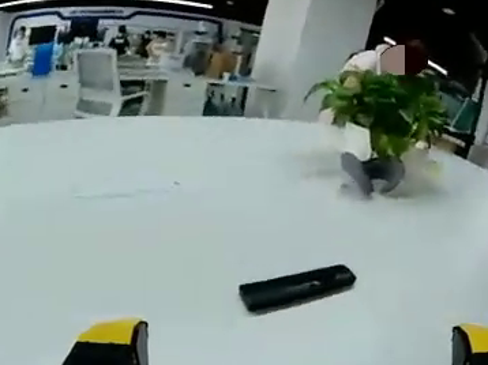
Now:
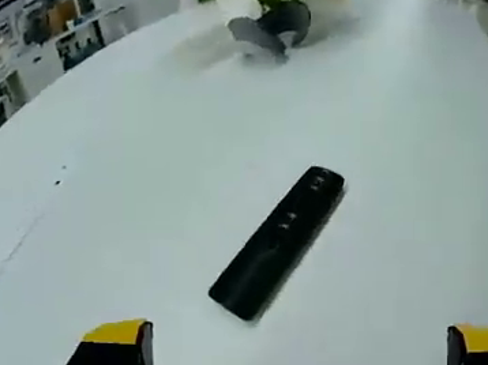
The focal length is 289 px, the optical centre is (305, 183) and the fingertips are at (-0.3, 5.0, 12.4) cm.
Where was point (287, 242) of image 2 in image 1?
[304, 291]
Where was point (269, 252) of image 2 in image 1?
[289, 289]
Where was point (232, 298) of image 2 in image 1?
[252, 298]
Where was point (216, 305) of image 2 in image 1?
[238, 294]
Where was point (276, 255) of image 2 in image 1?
[296, 292]
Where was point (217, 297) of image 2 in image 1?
[244, 291]
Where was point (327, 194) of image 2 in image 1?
[341, 283]
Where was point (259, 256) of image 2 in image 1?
[286, 288]
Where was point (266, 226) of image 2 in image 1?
[296, 277]
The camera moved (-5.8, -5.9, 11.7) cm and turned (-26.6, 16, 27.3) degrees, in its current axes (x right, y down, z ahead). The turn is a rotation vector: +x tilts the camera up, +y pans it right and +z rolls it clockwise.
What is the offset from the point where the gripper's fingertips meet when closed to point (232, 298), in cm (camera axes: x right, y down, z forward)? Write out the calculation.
Same point in image 1: (252, 298)
Lens distortion: large, but it mostly cancels out here
With the camera's turn undone = (252, 298) rotated by (26.6, -16, -27.3) degrees = (201, 195)
Disparity in y = 195 − 298 = -103 px
Pixels from centre = 195 − 183 = 12 px
Depth = (focal length × move down − pixels from centre × move ahead) ÷ disparity = (289 × (-5.9) − 12 × 11.7) ÷ (-103) = (-1705.1 − 140.4) ÷ (-103) = -1845.5 ÷ (-103) = 17.9 cm
Right of the camera ≈ -4.9 cm
Down from the camera ≈ 7.8 cm
From the fingertips = (right, down, depth) − fingertips = (-4.9, 7.8, 17.9) − (-0.3, 5.0, 12.4) = (-4.6, 2.8, 5.5) cm
Is that point where the fingertips would close? no
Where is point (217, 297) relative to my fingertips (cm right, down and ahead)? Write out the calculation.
Same point in image 1: (244, 291)
Lens distortion: large, but it mostly cancels out here
With the camera's turn undone = (244, 291) rotated by (26.6, -16, -27.3) degrees = (190, 194)
Disparity in y = 194 − 297 = -103 px
Pixels from centre = 194 − 183 = 11 px
Depth = (focal length × move down − pixels from centre × move ahead) ÷ disparity = (289 × (-5.9) − 11 × 11.7) ÷ (-103) = (-1705.1 − 128.7) ÷ (-103) = -1833.8 ÷ (-103) = 17.8 cm
Right of the camera ≈ -6.0 cm
Down from the camera ≈ 7.7 cm
From the fingertips = (right, down, depth) − fingertips = (-6.0, 7.7, 17.8) − (-0.3, 5.0, 12.4) = (-5.7, 2.7, 5.4) cm
Is that point where the fingertips would close? no
